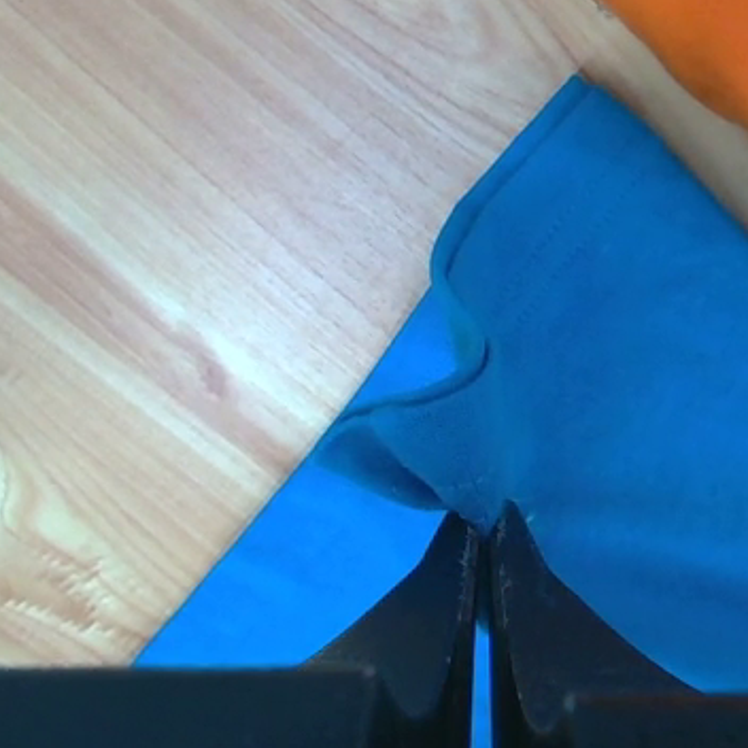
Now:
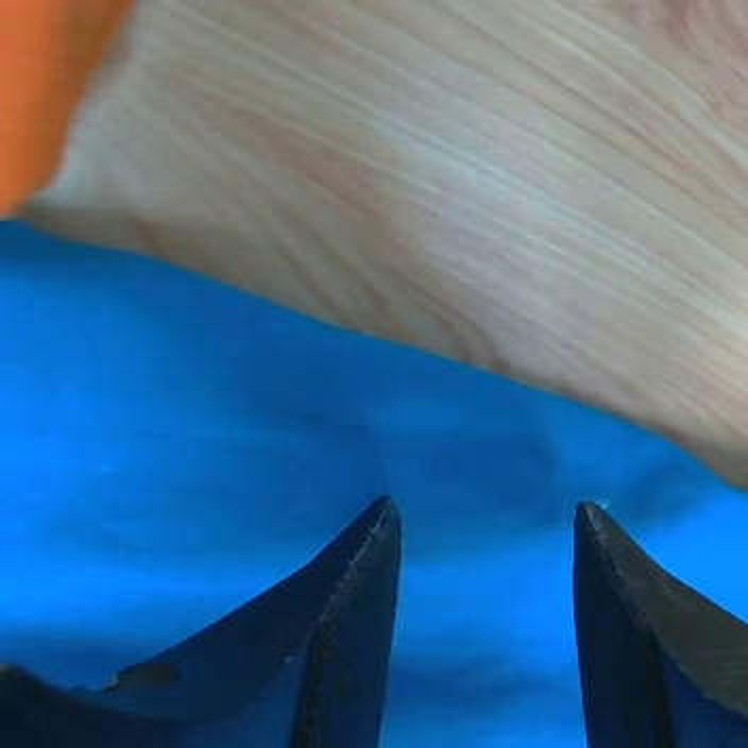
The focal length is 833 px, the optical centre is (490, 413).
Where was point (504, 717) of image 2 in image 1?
out of view
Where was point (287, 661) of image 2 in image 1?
on the gripper
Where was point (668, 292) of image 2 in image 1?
out of view
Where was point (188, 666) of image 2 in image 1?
on the gripper
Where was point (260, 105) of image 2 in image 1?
out of view
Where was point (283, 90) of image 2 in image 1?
out of view
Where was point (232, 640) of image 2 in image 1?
on the gripper
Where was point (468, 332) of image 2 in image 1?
out of view
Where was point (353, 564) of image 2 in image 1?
on the gripper
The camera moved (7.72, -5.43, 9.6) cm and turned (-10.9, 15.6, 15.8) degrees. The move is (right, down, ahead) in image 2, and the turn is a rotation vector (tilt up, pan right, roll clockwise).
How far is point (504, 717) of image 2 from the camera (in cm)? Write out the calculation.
Same point in image 1: out of view, so can't triangulate
Depth by eye ≈ 20.0 cm
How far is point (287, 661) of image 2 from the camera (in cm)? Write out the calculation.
Same point in image 1: it moves with the camera, so can't triangulate
Depth by eye ≈ 7.8 cm
